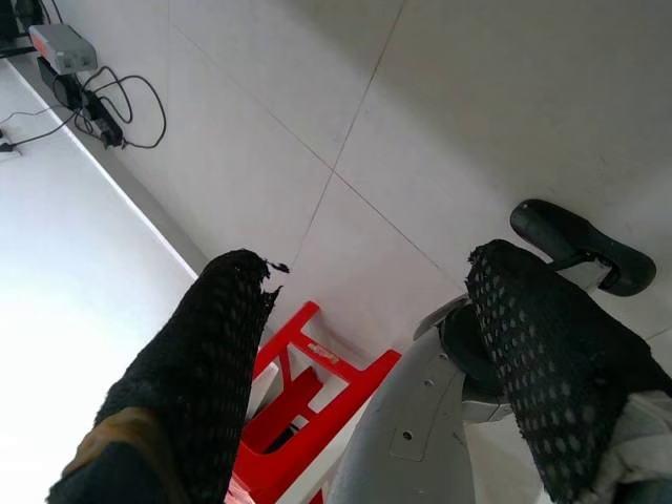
Query: Give me the range from the camera to the spot at (434,397).
Result: Approximately 30.6 centimeters.
Query: Distance of the spot at (303,173) relative to the spot at (434,397)?
Result: 71.0 centimeters
Query: Checking: how far is the spot at (247,123) from my camera right now?
Result: The camera is 99.9 centimeters from the spot at (247,123).
Query: Nearer to camera: the spot at (293,464), or the spot at (279,117)?
Result: The spot at (293,464) is nearer the lens.
Query: how far away is the spot at (656,301) from the camera in this shot
Result: It's 59.8 centimeters away.
